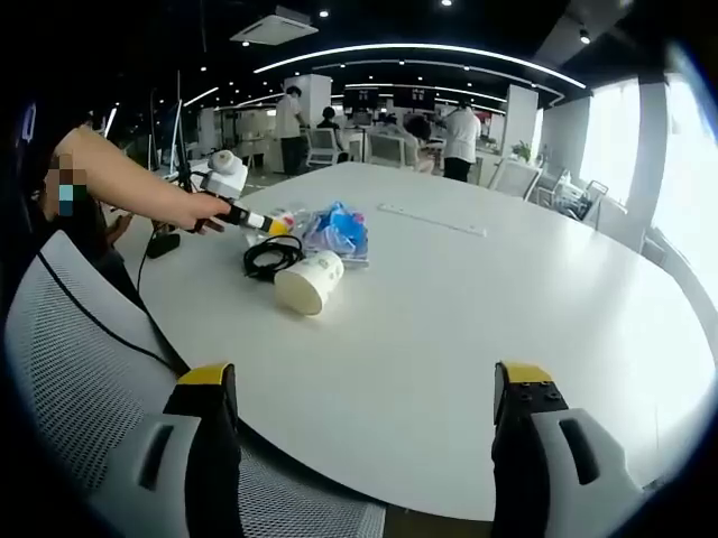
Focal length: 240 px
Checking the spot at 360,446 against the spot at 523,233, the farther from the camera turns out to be the spot at 523,233.
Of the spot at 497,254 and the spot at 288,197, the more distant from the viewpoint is the spot at 288,197.
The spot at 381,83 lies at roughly 186 inches from the camera.
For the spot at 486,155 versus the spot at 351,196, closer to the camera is the spot at 351,196.
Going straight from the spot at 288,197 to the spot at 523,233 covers 28 inches.
